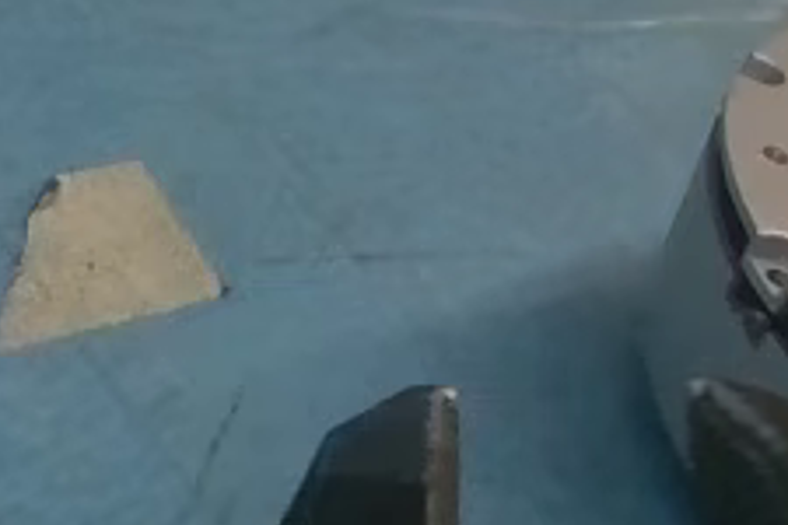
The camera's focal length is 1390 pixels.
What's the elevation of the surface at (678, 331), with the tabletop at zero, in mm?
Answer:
15 millimeters.
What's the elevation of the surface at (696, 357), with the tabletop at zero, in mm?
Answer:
17 millimeters.
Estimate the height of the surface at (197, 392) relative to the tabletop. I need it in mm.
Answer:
0 millimeters.
